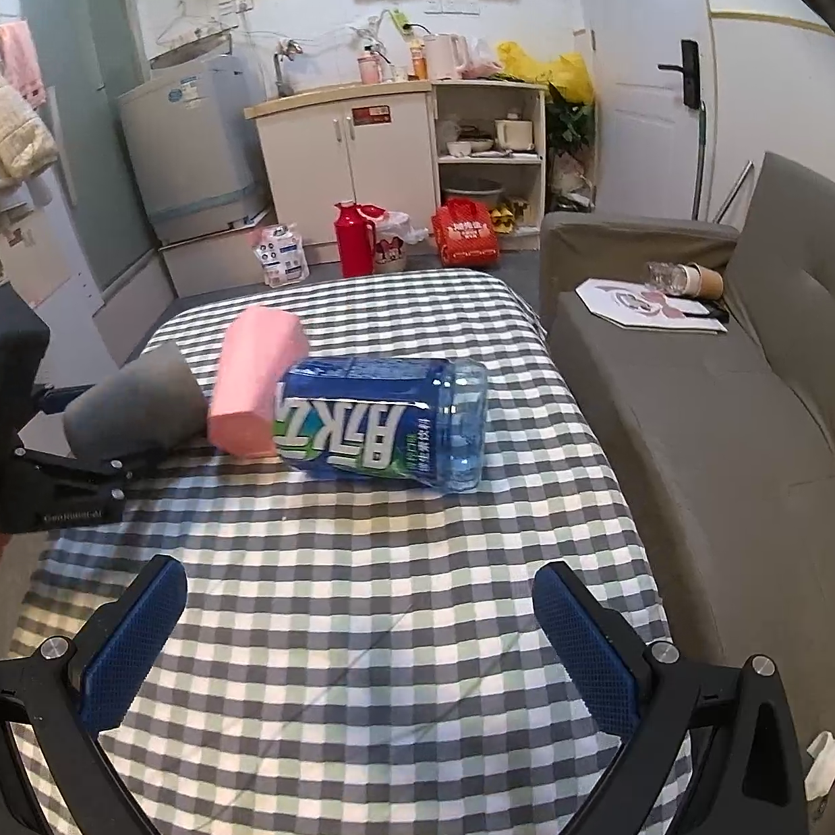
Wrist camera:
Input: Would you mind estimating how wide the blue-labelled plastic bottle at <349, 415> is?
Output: 6.2 centimetres
